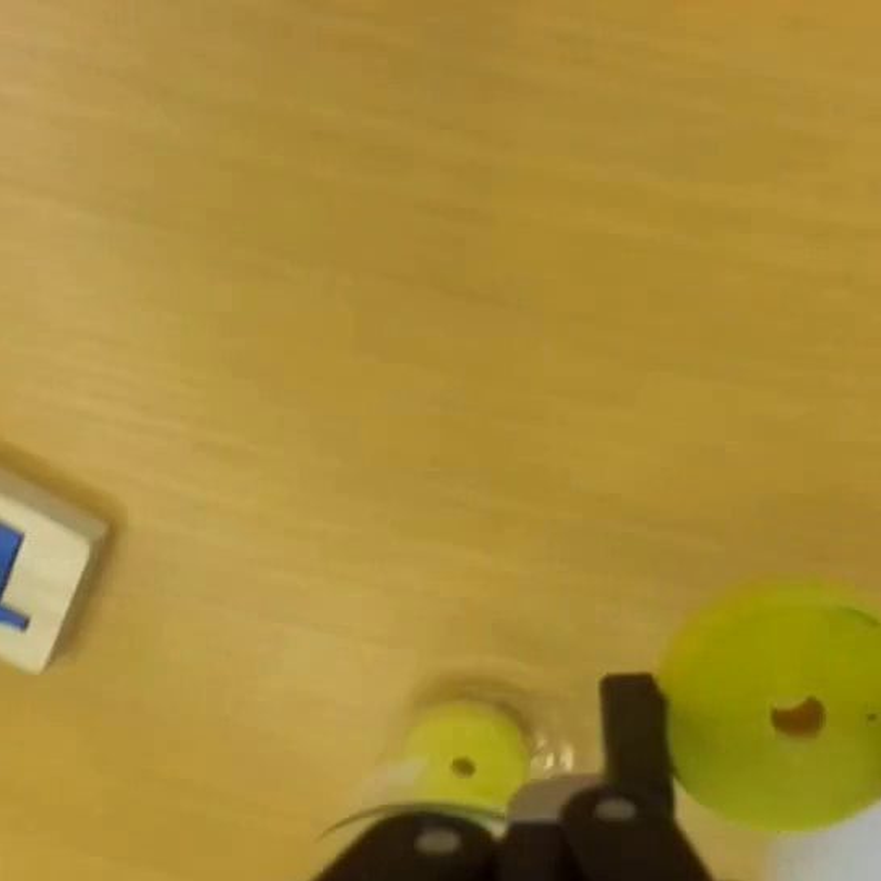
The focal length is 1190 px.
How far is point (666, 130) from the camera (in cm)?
26.2
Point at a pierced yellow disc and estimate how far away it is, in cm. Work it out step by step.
Position in the image: (797, 691)
Edge pixels: (777, 585), (814, 826)
Span in the image = sqrt((814 - 777)**2 + (826 - 585)**2) = 244 px
True span ~ 3.4 cm
Distance from the camera = focal length * true span / span in the image = 1190 * 3.4 / 244 = 16.6 cm
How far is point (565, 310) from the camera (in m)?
0.286
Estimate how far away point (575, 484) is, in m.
0.309
